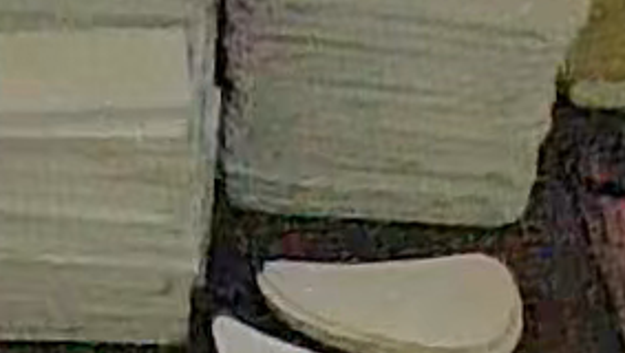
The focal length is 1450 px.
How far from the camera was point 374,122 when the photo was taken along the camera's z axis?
41.2 cm

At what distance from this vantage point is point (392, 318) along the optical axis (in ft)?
1.31

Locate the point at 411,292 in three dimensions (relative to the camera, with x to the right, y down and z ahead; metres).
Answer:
(0.028, 0.032, 0.402)

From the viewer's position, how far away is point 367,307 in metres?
0.40

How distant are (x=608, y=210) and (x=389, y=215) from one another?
0.223ft

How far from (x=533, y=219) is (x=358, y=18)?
8.6 centimetres

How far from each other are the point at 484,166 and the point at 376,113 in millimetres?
36

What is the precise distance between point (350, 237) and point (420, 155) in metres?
0.04

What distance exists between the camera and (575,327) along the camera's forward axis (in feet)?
1.35

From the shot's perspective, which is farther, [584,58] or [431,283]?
[584,58]

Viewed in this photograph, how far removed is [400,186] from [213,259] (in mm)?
59

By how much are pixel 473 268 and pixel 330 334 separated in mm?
45

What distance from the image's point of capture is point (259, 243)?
43.4 centimetres

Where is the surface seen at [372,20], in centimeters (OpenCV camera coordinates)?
(1.6, -4.2, 39.8)

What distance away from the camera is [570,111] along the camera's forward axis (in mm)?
458

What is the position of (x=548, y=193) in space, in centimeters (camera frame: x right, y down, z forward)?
(7.2, 0.5, 43.8)

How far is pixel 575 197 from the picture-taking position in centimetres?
43.8

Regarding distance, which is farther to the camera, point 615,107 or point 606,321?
point 615,107

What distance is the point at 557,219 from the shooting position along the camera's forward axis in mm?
434

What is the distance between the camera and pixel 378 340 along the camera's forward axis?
1.299 ft

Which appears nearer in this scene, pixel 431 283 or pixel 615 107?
pixel 431 283
